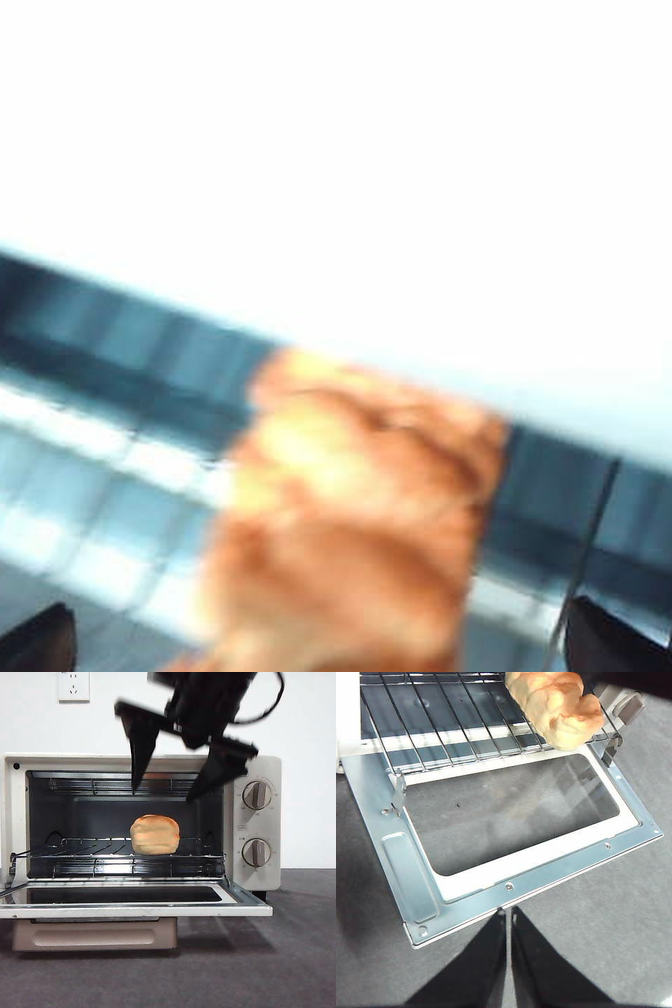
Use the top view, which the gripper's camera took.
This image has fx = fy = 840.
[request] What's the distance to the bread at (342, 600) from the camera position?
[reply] 14.8 centimeters.
